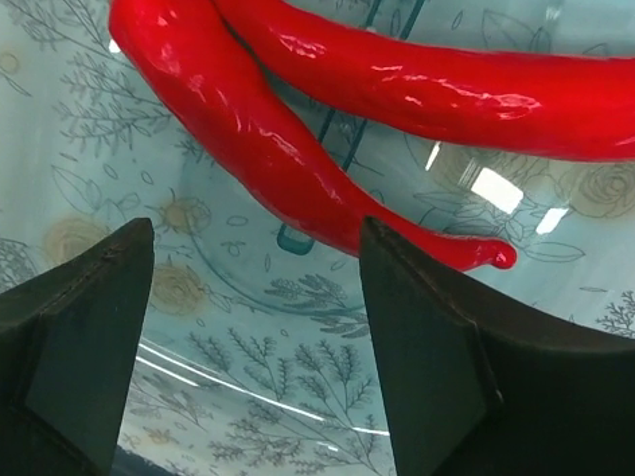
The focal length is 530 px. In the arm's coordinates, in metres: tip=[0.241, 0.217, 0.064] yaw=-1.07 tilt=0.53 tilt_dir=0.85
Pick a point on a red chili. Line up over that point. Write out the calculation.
Red chili: at (569, 108)
Where the gripper would land: (266, 205)
Offset right in the picture ≈ 0.080 m
Offset up in the picture ≈ 0.035 m
Picture right, in the arm's axes = (cos(yaw), sin(yaw)) = (cos(-1.07), sin(-1.07)) = (0.480, -0.877)
Picture up, in the arm's axes = (-sin(yaw), cos(yaw)) = (0.877, 0.480)
Move = offset right × picture right + offset up × picture up = 0.080 × (0.480, -0.877) + 0.035 × (0.877, 0.480) = (0.069, -0.053) m
Goal = tip + move = (0.241, 0.217) + (0.069, -0.053) = (0.310, 0.164) m
Length of the move = √(0.069² + (-0.053)²) = 0.087 m
Already lined up (within 0.02 m)? 0.087 ≥ 0.02, so no
